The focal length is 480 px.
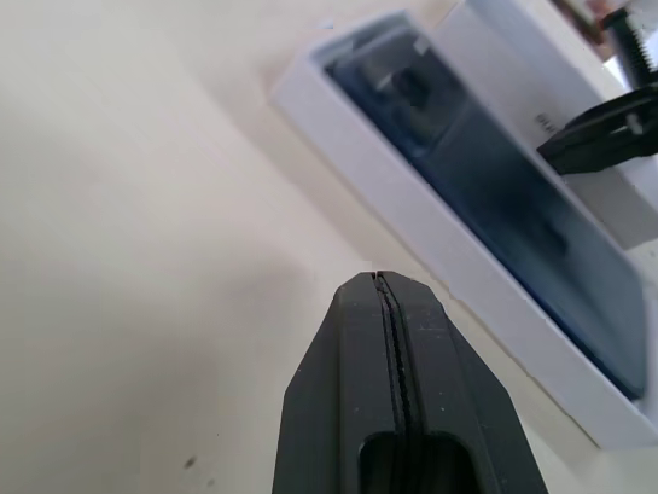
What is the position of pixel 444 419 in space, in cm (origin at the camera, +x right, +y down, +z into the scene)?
(1.5, 2.2, 6.0)

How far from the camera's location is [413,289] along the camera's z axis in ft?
0.280

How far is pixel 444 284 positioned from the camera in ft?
0.475

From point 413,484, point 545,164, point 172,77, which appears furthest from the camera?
point 545,164

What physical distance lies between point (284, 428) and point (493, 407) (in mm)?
28

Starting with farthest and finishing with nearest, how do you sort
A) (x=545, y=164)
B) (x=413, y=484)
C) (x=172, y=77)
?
(x=545, y=164) > (x=172, y=77) > (x=413, y=484)

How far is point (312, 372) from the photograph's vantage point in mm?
70

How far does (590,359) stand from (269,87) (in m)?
0.131

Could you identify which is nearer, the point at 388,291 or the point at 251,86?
the point at 388,291

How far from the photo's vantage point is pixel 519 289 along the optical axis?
140 millimetres

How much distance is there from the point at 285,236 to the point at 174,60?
6.0 cm

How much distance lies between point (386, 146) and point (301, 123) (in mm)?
27

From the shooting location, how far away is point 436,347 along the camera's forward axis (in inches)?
2.74

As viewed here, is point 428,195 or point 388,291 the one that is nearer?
point 388,291

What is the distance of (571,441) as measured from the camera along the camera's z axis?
0.487ft

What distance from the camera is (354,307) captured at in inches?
3.06

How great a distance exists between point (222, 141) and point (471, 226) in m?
0.077

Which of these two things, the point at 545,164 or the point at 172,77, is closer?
the point at 172,77

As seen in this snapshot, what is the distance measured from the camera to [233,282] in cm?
10.8

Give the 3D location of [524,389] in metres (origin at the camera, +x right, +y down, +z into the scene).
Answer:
(0.061, 0.045, 0.148)

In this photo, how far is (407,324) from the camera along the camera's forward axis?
0.073 meters

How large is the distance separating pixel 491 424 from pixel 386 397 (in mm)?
14

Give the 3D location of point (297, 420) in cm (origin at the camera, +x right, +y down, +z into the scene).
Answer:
(-0.4, 2.3, 6.3)
